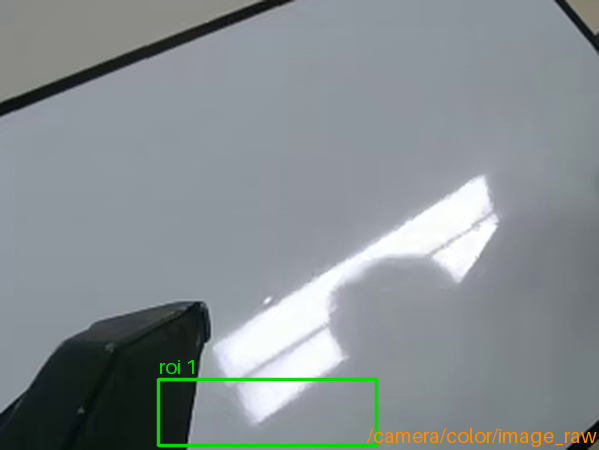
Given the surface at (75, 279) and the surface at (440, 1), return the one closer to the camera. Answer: surface at (75, 279)
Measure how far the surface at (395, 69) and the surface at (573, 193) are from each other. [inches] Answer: 3.4
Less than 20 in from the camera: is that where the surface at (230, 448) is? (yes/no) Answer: yes
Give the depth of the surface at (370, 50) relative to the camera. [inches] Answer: 13.0
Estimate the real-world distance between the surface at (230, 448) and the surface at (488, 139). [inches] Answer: 6.1
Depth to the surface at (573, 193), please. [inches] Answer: 12.3
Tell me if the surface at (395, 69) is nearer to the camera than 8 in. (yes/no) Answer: no
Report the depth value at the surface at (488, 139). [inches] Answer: 12.5
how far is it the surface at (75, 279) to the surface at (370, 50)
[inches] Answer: 5.7
